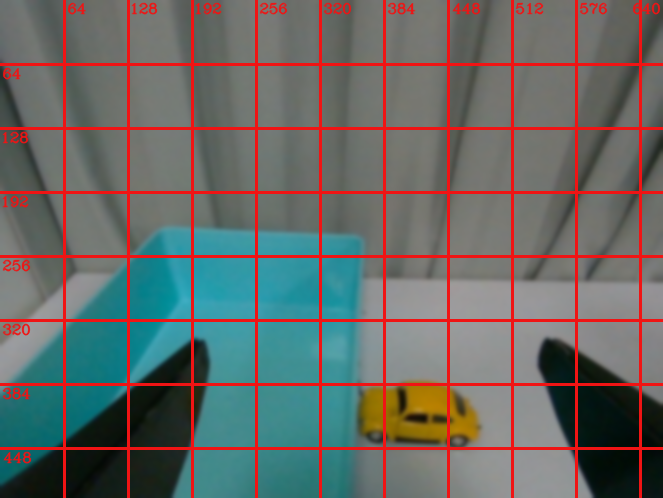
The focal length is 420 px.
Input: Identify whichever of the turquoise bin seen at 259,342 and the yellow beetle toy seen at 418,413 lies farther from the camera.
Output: the turquoise bin
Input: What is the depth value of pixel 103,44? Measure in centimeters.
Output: around 42.0 cm
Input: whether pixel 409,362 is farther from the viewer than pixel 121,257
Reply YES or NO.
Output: NO
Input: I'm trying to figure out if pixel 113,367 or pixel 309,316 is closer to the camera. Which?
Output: pixel 113,367
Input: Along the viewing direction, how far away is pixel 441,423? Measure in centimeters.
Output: around 34.7 cm
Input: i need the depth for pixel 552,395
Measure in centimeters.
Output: around 9.6 cm
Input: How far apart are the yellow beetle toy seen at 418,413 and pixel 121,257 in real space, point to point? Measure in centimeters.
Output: around 44.2 cm
